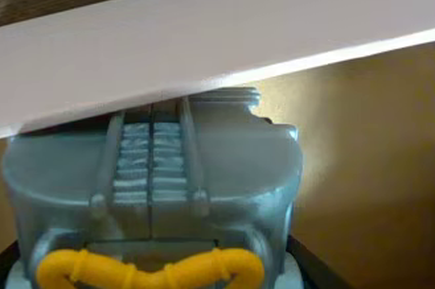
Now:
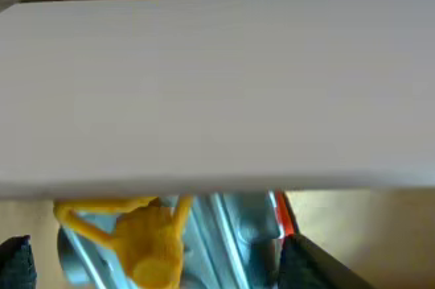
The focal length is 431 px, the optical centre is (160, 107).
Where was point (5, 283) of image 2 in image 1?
on the gripper
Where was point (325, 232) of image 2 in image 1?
hidden
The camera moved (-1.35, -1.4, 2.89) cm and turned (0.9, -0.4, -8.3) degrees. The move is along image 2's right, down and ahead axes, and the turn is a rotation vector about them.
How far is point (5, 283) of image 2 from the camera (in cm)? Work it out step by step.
Match in image 1: it moves with the camera, so can't triangulate
Depth by eye ≈ 7.9 cm
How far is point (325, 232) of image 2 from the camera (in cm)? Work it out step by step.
Match in image 1: hidden, so can't triangulate
Depth by eye ≈ 17.1 cm
